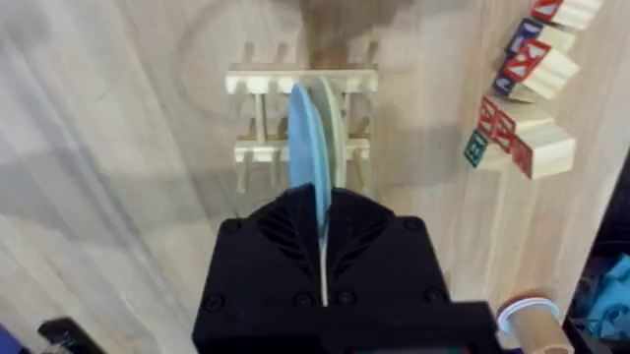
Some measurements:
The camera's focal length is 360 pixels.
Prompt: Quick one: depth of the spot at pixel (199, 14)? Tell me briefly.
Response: The spot at pixel (199, 14) sits 28.1 centimetres from the camera.

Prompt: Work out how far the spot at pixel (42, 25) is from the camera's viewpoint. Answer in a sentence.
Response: The estimated depth of the spot at pixel (42, 25) from the camera is 27.9 centimetres.

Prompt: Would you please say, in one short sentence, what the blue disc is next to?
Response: The blue disc is next to a pale green disc.

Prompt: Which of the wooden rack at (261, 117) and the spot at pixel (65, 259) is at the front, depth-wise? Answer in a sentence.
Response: Between the wooden rack at (261, 117) and the spot at pixel (65, 259), the one more in the foreground is the wooden rack at (261, 117).

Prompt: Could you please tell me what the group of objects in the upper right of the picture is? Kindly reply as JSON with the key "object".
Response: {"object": "wooden blocks with coloured faces"}

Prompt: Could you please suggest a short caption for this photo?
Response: Gripper with plates at a wooden rack

